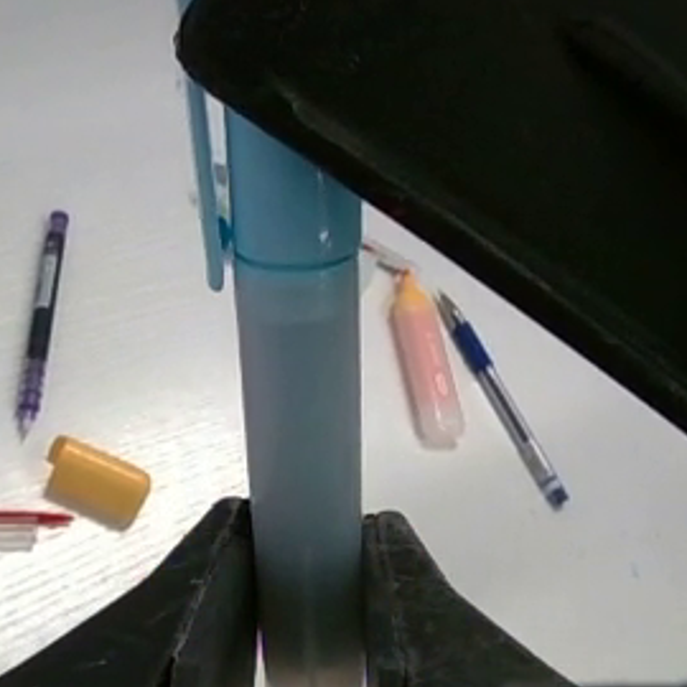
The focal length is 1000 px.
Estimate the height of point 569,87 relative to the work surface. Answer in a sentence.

It's 13.6 in up.

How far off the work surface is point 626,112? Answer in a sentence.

It's 13.6 in up.

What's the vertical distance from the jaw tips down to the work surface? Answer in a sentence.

The drop is 10.5 in.

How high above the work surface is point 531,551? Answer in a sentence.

Its height is 0.0 in.

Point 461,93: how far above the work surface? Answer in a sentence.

Its height is 13.5 in.

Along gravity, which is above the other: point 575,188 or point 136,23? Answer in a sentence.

Point 575,188 is higher.

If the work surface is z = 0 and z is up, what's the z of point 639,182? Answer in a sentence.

It's 13.5 in up.

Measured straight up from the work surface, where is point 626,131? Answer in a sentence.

It's 13.6 in up.

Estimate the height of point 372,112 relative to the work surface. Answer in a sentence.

It's 13.3 in up.

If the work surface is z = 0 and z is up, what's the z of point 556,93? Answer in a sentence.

It's 13.6 in up.

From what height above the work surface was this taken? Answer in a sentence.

The camera is at 15.6 in.

